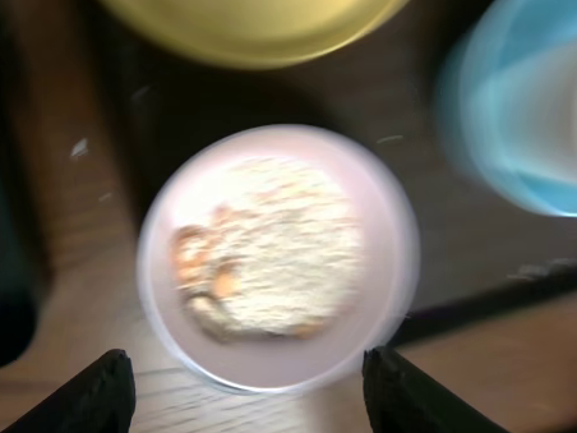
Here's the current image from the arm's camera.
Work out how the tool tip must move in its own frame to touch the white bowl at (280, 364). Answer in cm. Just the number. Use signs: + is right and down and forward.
1.9, 8.4, 8.5
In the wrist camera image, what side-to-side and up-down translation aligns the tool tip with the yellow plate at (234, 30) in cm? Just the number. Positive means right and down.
-0.5, -6.8
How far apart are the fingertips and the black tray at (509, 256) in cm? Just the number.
22.4
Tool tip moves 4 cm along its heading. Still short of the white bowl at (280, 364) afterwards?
Yes.
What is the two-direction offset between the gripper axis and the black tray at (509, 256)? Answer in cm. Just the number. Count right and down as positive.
16.1, 5.6
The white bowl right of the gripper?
Yes.
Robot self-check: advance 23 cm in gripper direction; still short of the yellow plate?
No.
